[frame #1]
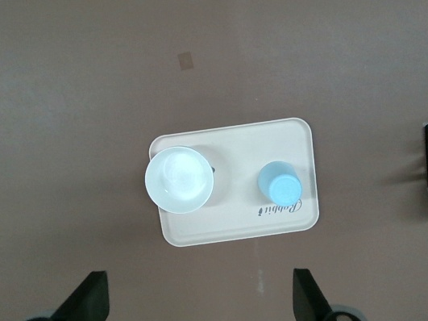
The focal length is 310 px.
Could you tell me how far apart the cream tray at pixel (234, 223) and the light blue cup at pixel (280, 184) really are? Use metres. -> 0.146 metres
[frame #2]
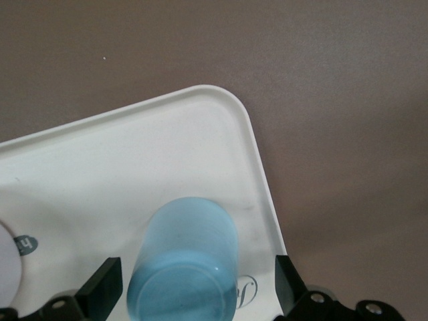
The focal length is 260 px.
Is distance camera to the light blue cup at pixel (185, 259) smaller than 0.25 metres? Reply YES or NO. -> YES
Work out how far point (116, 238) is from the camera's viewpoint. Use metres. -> 0.206 metres
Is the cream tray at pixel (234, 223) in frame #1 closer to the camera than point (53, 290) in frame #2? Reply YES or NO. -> NO
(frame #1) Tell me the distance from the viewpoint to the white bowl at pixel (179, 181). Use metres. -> 0.588 metres
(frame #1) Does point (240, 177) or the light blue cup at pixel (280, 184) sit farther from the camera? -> point (240, 177)
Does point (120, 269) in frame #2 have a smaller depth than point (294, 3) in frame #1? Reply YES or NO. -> YES
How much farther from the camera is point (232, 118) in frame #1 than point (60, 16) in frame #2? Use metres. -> 0.393 metres
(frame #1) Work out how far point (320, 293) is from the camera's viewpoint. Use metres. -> 0.124 metres
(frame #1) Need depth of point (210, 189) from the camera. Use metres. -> 0.546 metres
